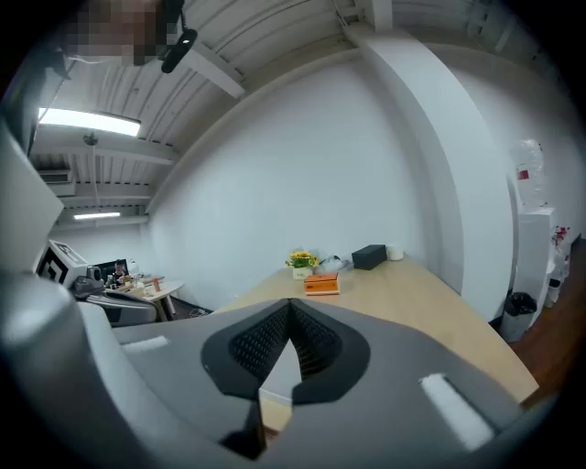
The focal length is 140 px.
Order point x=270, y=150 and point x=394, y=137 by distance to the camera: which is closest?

point x=394, y=137

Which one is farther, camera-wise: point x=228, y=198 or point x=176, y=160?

point x=176, y=160

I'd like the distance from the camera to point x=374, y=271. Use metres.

about 0.79 metres

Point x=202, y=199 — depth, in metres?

about 1.64 metres

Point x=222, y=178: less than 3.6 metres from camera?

yes

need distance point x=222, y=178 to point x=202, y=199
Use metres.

about 0.45 metres

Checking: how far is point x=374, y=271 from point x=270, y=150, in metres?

about 1.37 metres

